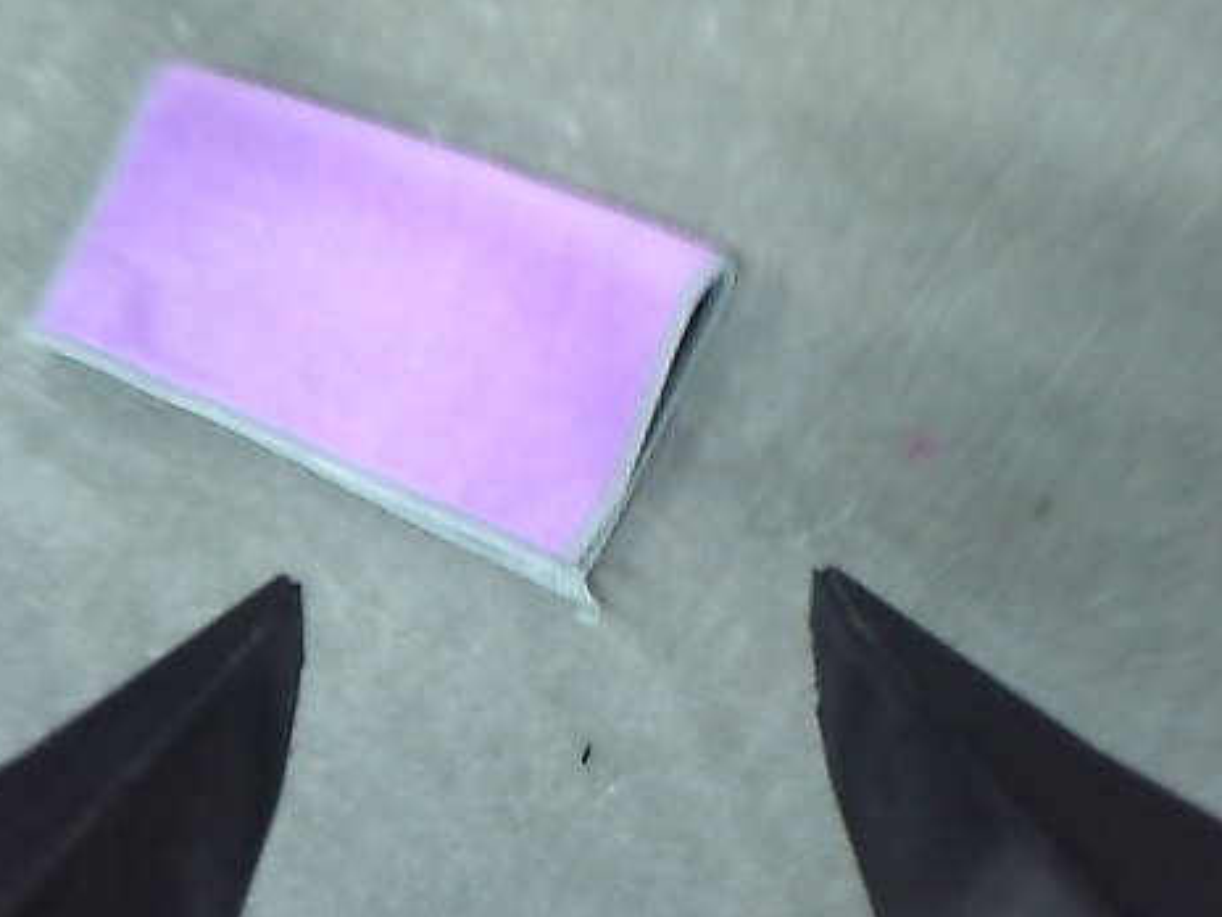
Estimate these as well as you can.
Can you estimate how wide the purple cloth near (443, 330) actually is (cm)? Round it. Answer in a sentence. For the purple cloth near (443, 330), the width is 12cm.
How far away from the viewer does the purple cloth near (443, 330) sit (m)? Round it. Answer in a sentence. The purple cloth near (443, 330) has a depth from the camera of 0.40m.
